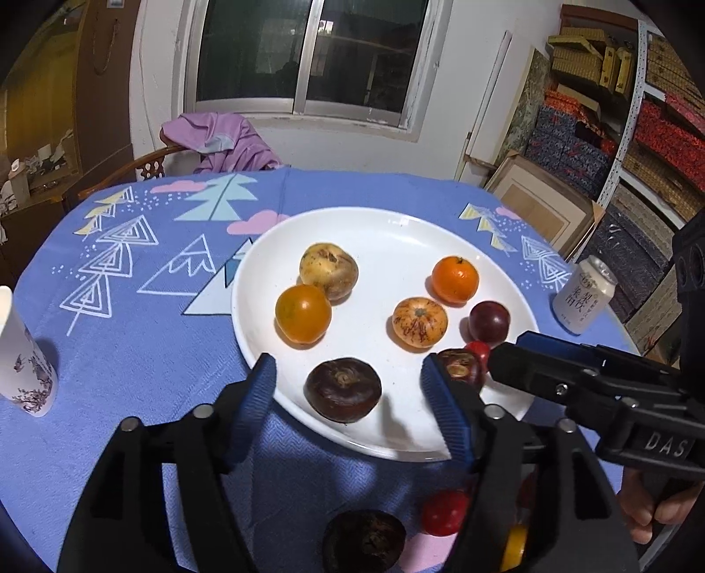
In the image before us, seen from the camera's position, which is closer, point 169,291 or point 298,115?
point 169,291

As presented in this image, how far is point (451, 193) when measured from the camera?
0.48 meters

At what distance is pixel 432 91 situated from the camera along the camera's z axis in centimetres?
99.8

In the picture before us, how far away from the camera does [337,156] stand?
3.869ft

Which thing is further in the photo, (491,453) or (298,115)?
(298,115)

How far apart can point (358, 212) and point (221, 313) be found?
17.7cm

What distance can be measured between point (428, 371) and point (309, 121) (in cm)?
126.9

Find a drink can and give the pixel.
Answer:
[584,294]

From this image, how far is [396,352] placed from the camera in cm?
19.6

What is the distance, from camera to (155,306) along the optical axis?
0.626 ft

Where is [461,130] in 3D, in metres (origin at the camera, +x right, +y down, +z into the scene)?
(0.594, -0.842, 1.156)

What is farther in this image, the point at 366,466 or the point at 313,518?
the point at 366,466

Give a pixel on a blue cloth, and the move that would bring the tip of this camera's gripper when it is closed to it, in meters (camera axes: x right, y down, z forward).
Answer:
(131,344), offset (-0.170, 0.008, 0.029)

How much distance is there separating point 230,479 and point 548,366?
171mm

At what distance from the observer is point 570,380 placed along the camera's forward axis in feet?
0.25

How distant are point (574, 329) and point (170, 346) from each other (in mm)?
431

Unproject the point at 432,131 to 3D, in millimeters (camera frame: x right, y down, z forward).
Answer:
(428, -805, 1154)

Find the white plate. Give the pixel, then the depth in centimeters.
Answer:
[396,238], 29.5 centimeters

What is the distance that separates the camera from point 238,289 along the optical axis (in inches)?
6.87

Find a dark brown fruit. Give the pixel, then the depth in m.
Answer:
(343, 389), 0.139 m

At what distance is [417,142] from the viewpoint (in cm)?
119.4
